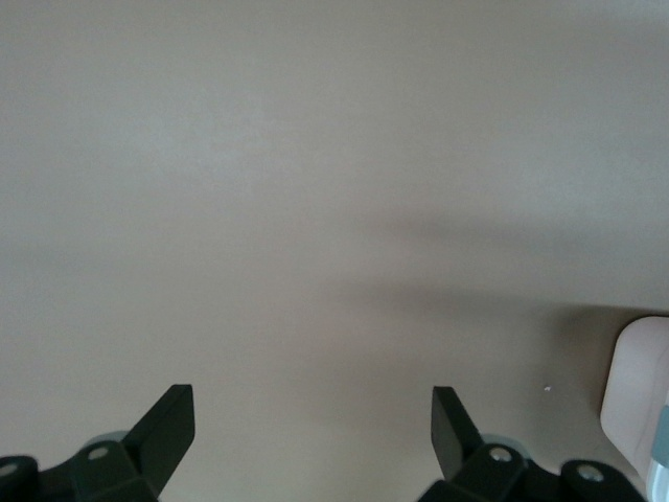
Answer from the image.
Say the depth of the box at pixel [638, 388].
About 49.8 cm.
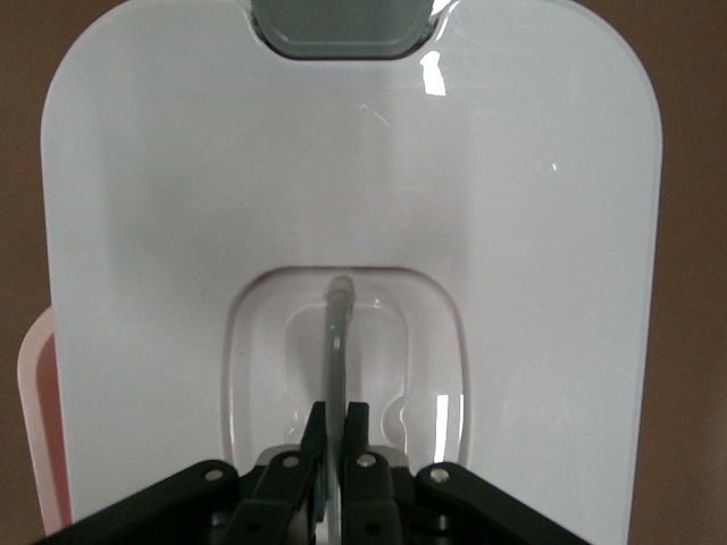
Say the depth of the lid at pixel [203, 216].
About 16.6 cm.
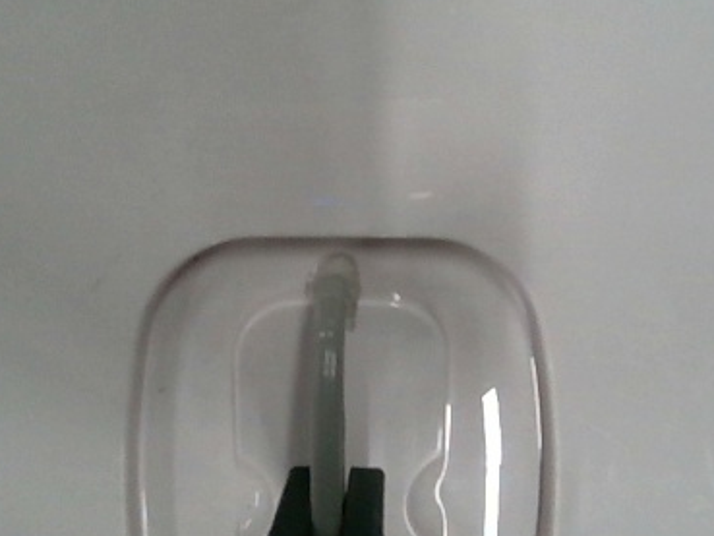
Say the depth of the thin upright handle at pixel [331, 333].
About 16.5 cm.
